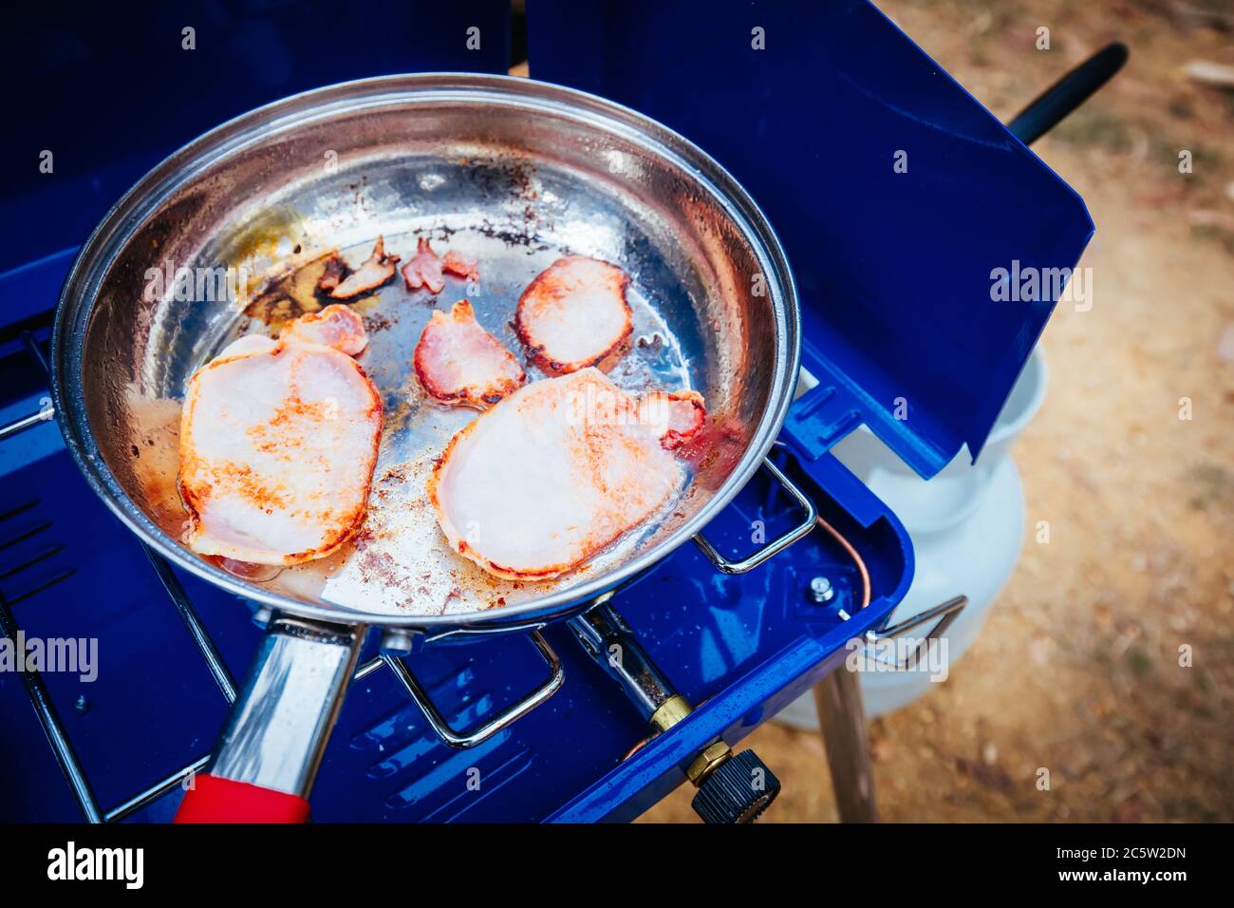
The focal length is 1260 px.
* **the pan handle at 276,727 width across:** 3.1 cm
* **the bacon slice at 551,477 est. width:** 7.5 cm
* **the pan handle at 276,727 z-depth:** 39.6 cm
